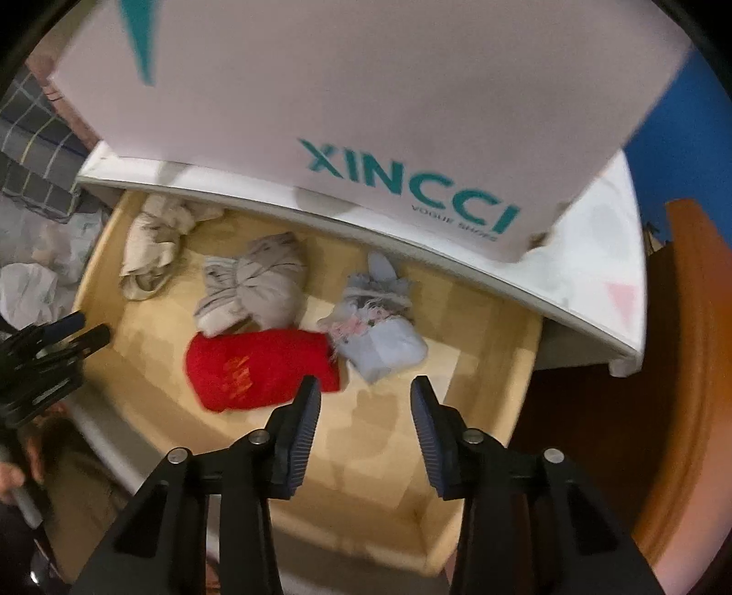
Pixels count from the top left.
Can you measure the red underwear at (x=261, y=366) to the white XINCCI cardboard box at (x=366, y=115), in centimetres? No need to be exact. Format: JSON
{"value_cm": 17}
Can you measure the spot at (x=525, y=224) to the spot at (x=488, y=331), in centimetres? No need to be exact. Format: JSON
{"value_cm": 18}
Can you measure the spot at (x=150, y=149) to the spot at (x=271, y=104), in centimetres? No need to be exact. Format: JSON
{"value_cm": 12}
Can you measure the spot at (x=317, y=357) to the spot at (x=536, y=321), in centimetres? No need to be exact. Format: JSON
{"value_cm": 15}
Looking from the camera, how much further away is the red underwear at (x=261, y=366) than the white XINCCI cardboard box at (x=366, y=115), in centimetres? No need to be exact. Format: JSON
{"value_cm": 13}
which one closer to camera, the spot at (x=150, y=149) or the spot at (x=317, y=357)? Format: JSON
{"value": "spot at (x=150, y=149)"}
Between the spot at (x=530, y=176) and the spot at (x=488, y=331), what's closest to the camera? Format: JSON
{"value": "spot at (x=530, y=176)"}
